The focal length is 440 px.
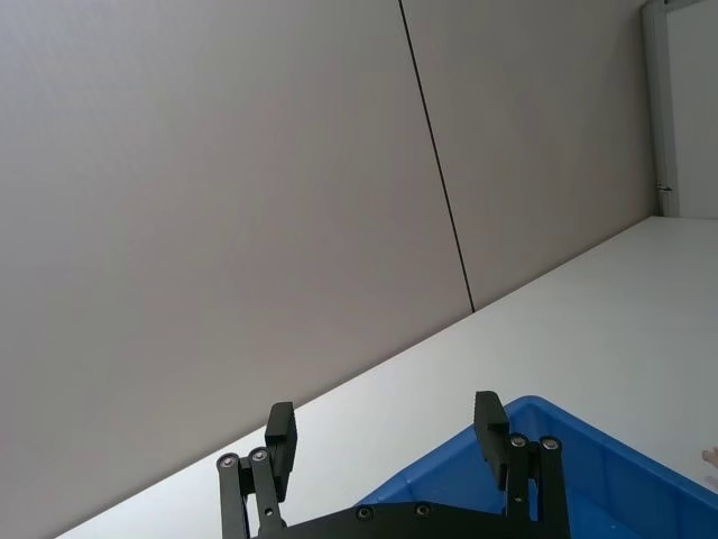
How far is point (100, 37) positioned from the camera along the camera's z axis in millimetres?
406

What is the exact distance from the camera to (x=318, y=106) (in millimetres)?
507

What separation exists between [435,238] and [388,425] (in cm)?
25.7

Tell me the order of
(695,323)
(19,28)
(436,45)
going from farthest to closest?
(436,45)
(695,323)
(19,28)

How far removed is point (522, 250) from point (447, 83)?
0.901 feet

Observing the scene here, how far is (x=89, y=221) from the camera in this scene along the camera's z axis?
41.9 centimetres

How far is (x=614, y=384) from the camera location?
435 mm

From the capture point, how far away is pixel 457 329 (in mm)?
609

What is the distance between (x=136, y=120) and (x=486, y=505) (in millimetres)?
458

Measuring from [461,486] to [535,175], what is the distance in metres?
0.495

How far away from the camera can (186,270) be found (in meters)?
0.465

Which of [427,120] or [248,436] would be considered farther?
[427,120]

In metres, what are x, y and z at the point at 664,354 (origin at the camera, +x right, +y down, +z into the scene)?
(0.316, 0.095, 0.455)

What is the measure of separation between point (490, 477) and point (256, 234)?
332 millimetres

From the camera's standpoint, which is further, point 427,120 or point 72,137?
point 427,120

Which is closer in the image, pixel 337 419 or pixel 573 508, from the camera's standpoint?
pixel 573 508

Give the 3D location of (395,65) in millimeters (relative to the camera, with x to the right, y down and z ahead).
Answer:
(43, -242, 542)

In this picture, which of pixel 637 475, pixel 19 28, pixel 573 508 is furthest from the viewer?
pixel 19 28

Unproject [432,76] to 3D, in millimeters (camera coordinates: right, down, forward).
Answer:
(92, -239, 567)

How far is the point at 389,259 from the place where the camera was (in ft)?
1.892

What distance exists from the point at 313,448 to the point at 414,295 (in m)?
0.239

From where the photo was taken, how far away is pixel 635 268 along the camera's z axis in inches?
25.19

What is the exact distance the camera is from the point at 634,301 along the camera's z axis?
0.561 meters
